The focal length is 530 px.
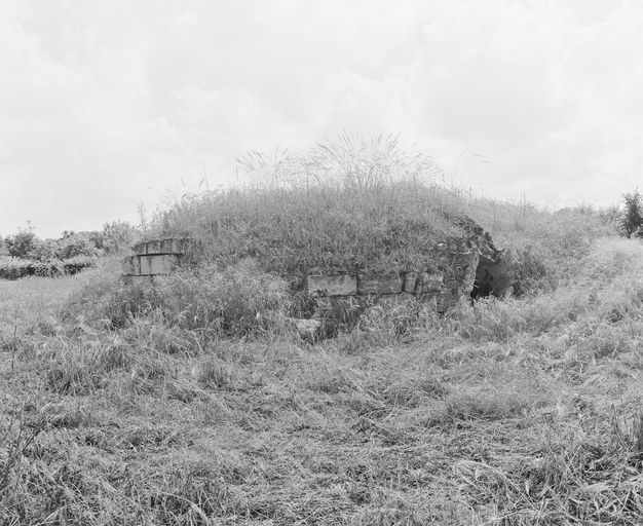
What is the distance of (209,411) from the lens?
355cm

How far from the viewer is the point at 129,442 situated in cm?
314

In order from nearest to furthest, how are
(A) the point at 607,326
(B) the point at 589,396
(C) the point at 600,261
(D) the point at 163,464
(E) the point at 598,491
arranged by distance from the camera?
(E) the point at 598,491 → (D) the point at 163,464 → (B) the point at 589,396 → (A) the point at 607,326 → (C) the point at 600,261

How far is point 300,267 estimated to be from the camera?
6.20m

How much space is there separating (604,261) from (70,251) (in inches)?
619

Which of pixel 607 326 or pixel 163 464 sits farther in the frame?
pixel 607 326

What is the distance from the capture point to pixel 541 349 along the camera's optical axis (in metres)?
4.60

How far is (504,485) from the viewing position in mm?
2445

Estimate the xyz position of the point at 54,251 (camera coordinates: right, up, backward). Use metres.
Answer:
(-8.80, 0.39, -17.45)

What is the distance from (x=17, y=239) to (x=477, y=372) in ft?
63.8

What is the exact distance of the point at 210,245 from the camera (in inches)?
258

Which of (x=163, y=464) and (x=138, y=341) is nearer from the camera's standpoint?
(x=163, y=464)

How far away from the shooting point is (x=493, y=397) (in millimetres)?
3441

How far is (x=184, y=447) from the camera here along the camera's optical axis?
3002 millimetres

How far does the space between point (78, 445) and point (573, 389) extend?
3217mm

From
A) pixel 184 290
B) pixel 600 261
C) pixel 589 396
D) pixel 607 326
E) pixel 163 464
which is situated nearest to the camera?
pixel 163 464

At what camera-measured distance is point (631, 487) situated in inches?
93.7

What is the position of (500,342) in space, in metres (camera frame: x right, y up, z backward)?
(1.66, -0.74, -4.90)

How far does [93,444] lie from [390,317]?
10.8 feet

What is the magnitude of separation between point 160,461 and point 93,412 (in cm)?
89

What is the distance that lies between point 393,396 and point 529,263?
458cm

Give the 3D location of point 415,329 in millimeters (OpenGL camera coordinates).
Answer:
(964, -679, -5422)

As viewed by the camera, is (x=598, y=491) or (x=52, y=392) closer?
(x=598, y=491)
